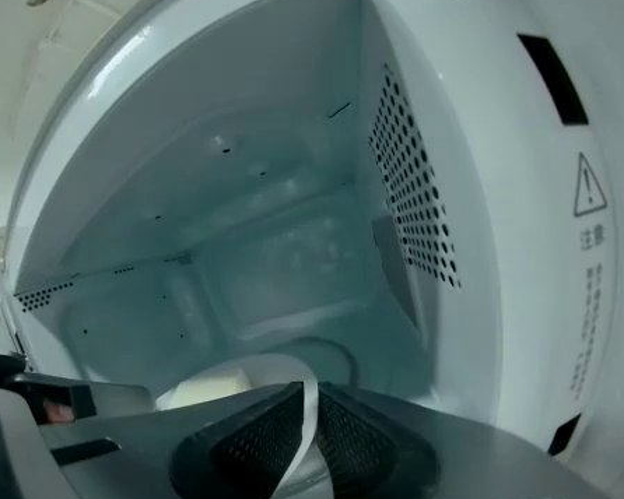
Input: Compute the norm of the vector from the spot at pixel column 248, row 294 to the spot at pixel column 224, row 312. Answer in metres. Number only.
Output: 0.06
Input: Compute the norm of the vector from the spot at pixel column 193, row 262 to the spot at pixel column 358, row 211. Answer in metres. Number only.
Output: 0.27
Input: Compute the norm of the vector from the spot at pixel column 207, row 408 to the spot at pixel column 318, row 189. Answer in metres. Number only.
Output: 0.24
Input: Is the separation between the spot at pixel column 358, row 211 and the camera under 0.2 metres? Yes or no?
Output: no
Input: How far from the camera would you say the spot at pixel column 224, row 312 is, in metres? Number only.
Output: 0.33
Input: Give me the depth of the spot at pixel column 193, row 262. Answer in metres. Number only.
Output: 0.33
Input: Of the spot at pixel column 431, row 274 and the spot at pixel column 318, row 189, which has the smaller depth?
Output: spot at pixel column 431, row 274
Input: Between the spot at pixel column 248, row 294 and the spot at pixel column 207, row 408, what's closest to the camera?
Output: spot at pixel column 207, row 408
